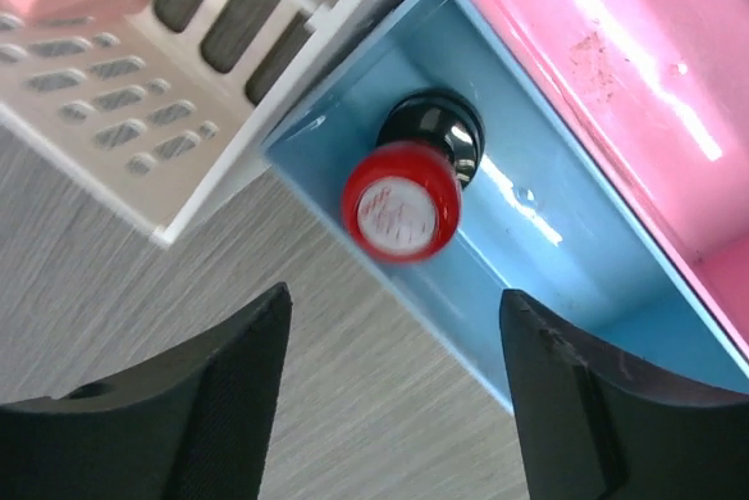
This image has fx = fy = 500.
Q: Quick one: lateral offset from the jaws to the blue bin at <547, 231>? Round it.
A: Right by 0.06 m
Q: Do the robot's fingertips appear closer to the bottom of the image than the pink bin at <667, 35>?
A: Yes
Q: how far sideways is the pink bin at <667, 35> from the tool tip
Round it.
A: Right by 0.10 m
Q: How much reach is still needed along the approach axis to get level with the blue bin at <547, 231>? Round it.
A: About 0.06 m
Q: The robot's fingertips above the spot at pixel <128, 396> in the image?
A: Yes
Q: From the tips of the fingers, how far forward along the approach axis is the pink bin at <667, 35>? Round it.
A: About 0.09 m
